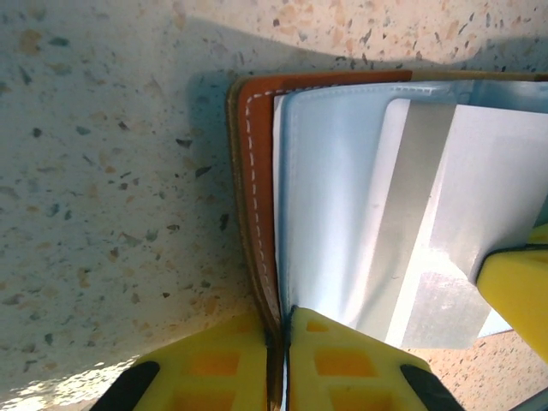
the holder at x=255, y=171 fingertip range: 4.8 cm
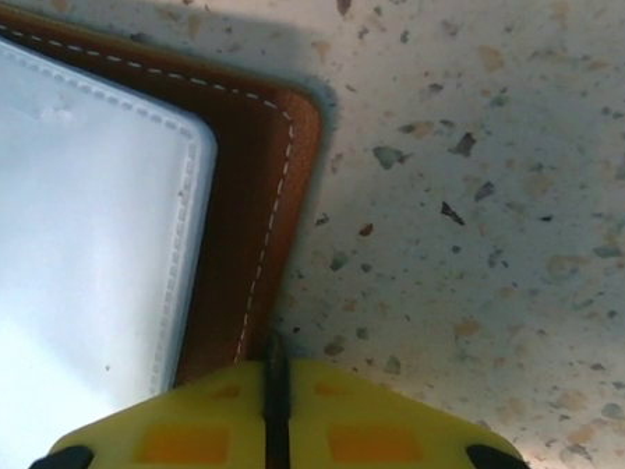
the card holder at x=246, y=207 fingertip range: 3.4 cm
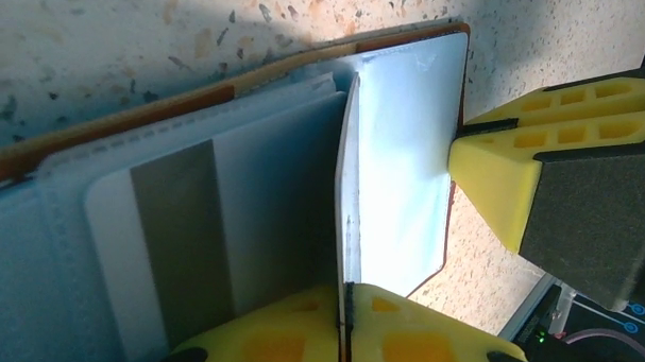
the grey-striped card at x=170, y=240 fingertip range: 4.3 cm
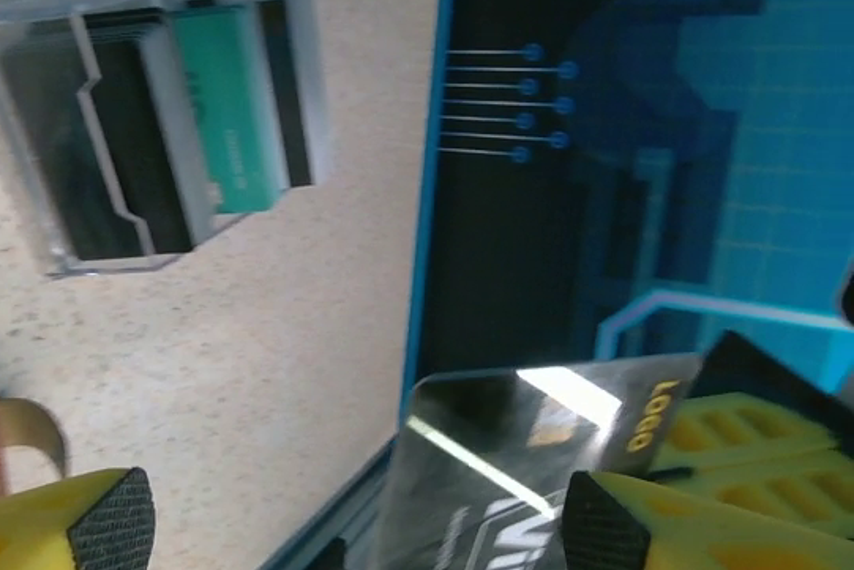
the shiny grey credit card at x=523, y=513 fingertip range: 3.4 cm
